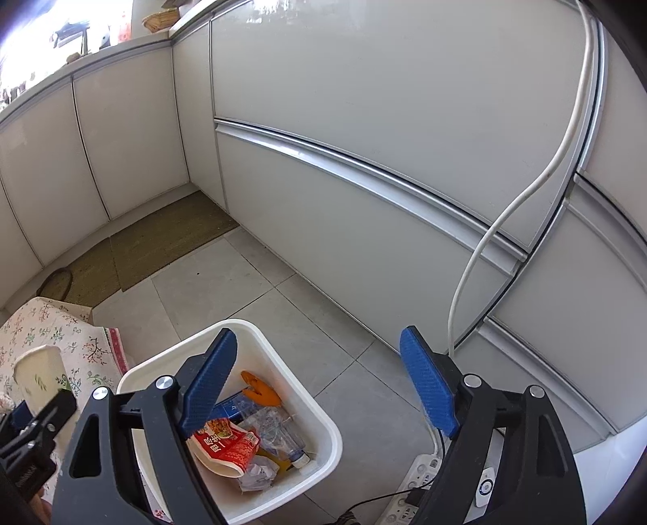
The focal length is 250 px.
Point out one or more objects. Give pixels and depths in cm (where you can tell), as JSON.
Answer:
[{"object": "power strip", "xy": [409, 485]}, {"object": "red wrapper", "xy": [227, 444], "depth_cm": 31.6}, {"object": "brown mat", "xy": [162, 242], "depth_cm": 78.7}, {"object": "orange peel", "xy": [259, 390], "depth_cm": 37.8}, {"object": "clear bottle", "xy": [279, 436]}, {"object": "white cable", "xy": [526, 194]}]

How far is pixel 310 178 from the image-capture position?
403mm

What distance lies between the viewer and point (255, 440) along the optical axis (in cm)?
32.3

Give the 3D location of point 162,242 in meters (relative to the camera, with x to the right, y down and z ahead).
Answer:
(-0.575, -0.091, 0.791)

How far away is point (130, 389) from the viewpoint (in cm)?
22.2

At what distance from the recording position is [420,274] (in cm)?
33.4

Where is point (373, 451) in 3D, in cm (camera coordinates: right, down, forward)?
(11.1, 37.6, 39.7)

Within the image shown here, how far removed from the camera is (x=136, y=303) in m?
0.60

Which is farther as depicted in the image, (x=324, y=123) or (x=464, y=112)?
(x=324, y=123)

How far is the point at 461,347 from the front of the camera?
0.33 m

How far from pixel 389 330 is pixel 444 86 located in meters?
0.41

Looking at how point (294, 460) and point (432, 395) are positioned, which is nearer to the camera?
point (432, 395)

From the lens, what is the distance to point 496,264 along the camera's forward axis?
0.764 ft

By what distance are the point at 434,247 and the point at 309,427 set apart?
30.8cm

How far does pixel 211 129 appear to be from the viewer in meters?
0.58

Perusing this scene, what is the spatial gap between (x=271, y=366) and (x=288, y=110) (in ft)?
1.27

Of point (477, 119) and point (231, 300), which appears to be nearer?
point (477, 119)

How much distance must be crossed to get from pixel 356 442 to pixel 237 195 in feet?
2.22
